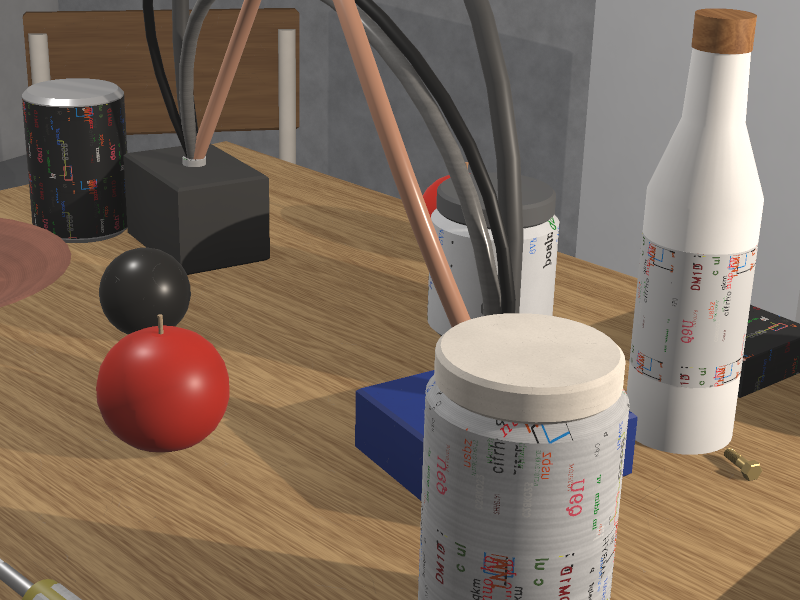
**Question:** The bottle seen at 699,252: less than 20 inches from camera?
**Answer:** No.

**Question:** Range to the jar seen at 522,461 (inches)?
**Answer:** 19.1 inches.

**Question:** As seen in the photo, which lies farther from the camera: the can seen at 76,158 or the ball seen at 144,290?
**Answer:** The can.

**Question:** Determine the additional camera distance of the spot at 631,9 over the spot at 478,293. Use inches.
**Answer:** 48.1 inches.

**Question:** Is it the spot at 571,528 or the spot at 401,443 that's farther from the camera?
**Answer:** The spot at 401,443.

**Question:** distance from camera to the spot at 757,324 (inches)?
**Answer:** 32.5 inches.

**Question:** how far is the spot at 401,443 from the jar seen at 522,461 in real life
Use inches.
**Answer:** 7.6 inches.

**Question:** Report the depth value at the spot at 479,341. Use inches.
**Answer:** 20.3 inches.

